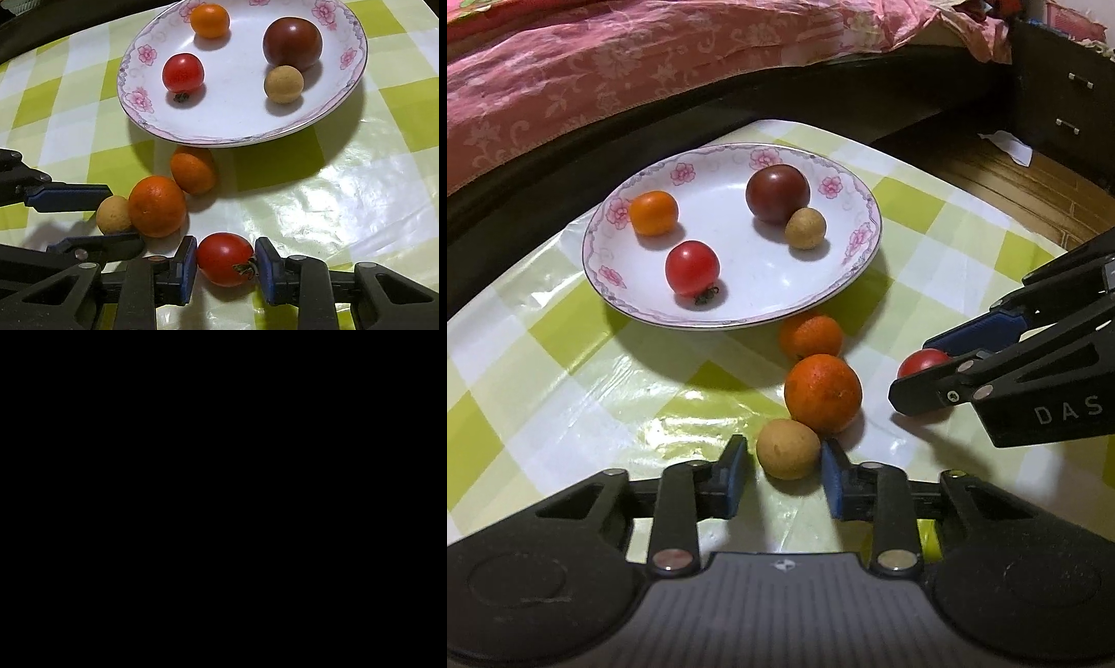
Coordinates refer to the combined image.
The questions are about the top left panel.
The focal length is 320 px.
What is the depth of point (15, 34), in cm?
31.9
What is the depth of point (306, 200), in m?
0.178
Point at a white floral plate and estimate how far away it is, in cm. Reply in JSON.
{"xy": [316, 114], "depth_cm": 16.5}
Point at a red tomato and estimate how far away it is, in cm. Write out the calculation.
Position in the image: (225, 258)
Edges: (224, 232), (225, 287)
Size in the image = sqrt((225 - 224)^2 + (287 - 232)^2) = 55 px
True size: about 2.6 cm
Depth = focal length * true size / size in the image = 320 * 2.6 / 55 = 15.1 cm
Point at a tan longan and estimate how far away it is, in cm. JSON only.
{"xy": [113, 215], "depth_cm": 17.6}
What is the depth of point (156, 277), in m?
0.101
